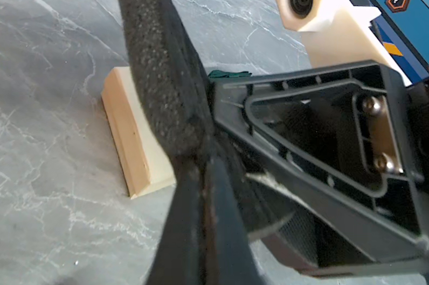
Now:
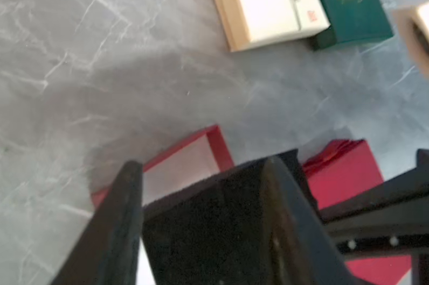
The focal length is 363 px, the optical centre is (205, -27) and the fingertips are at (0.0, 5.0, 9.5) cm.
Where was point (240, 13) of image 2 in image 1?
[139, 150]
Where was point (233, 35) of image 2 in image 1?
[132, 178]
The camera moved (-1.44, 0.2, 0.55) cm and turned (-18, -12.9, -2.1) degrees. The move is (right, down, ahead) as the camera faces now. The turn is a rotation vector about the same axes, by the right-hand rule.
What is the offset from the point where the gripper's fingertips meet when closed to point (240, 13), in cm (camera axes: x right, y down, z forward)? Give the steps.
Match in image 1: (139, 150)
Lens distortion: small
Without the rotation = (139, 150) rotated by (18, 12.9, 2.1) degrees = (221, 21)
Disparity in x = 221 - 240 = -19 px
Pixels from centre = 221 - 205 = 16 px
Depth = (focal length * move right - pixels from centre * move ahead) / disparity = (363 * (-1.44) - 16 * 0.55) / (-19) = (-522.72 - 8.8) / (-19) = -531.52 / (-19) = 28.0 cm
Right of the camera ≈ 2.7 cm
Down from the camera ≈ 2.9 cm
From the fingertips = (right, down, depth) - fingertips = (2.7, 2.9, 28.0) - (0.0, 5.0, 9.5) = (2.7, -2.1, 18.5) cm
Between the fingers? no
